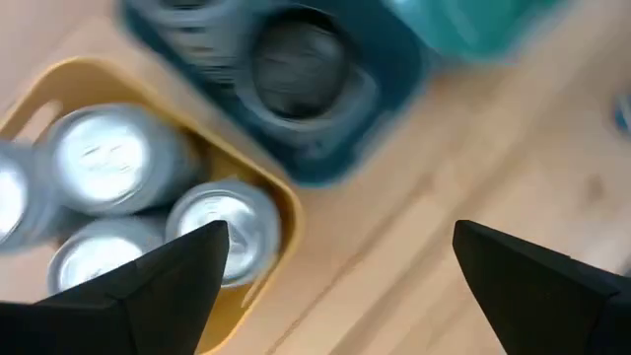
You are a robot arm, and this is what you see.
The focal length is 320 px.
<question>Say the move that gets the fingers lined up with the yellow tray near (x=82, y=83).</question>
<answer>left: 18.1 cm, up: 4.4 cm</answer>
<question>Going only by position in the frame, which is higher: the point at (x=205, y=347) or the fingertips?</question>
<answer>the fingertips</answer>
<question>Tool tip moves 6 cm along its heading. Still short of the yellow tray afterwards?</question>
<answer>yes</answer>
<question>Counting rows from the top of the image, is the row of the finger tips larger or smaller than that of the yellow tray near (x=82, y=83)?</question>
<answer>larger</answer>
